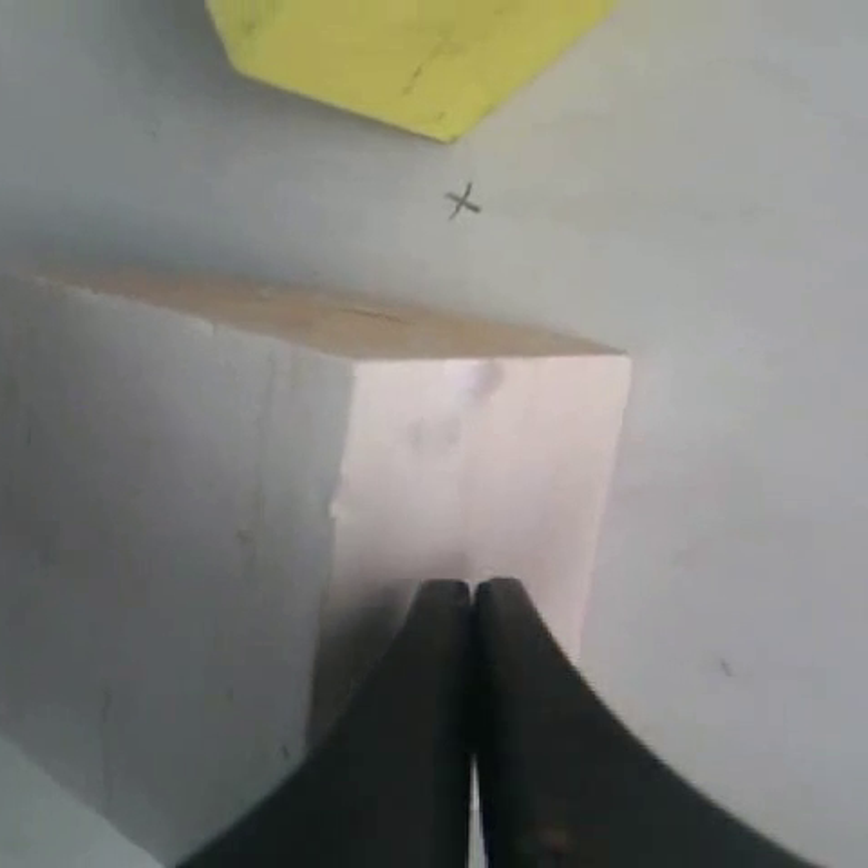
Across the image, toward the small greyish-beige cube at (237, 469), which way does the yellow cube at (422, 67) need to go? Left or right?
left
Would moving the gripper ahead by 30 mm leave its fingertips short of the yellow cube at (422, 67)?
yes
